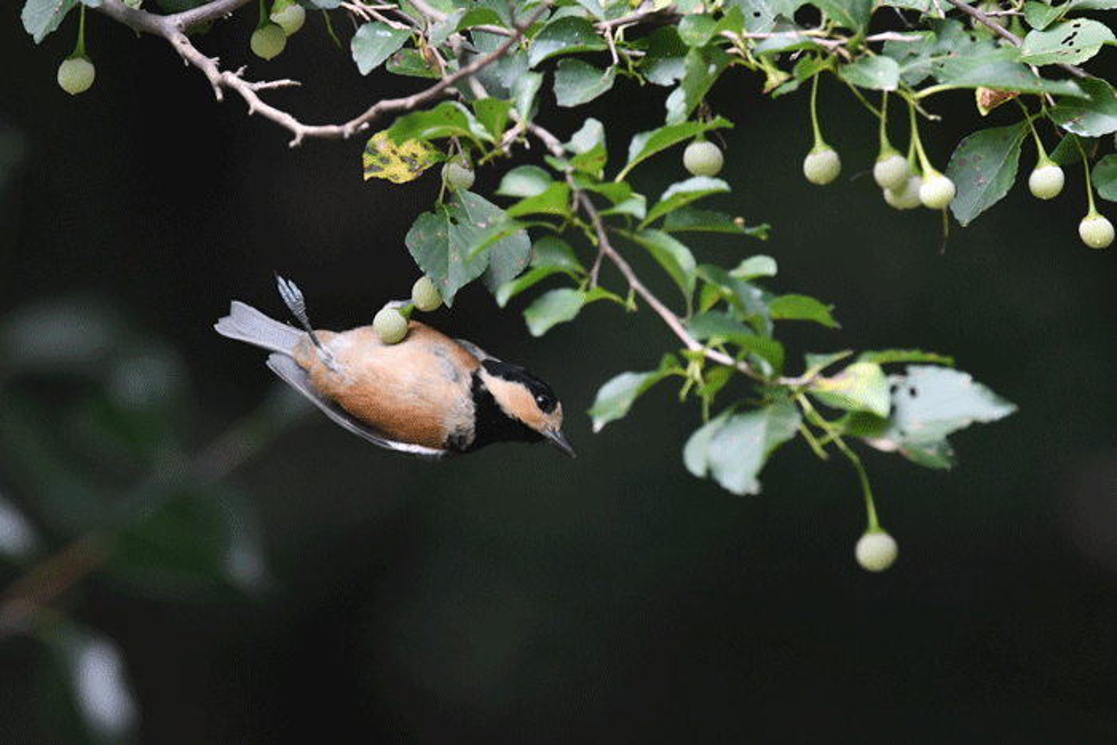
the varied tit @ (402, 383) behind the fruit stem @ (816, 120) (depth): 0.100 m.
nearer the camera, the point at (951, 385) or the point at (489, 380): The point at (951, 385).
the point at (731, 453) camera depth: 0.483 m.
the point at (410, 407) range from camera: 0.673 m.
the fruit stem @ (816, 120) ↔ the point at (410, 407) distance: 0.197 m.
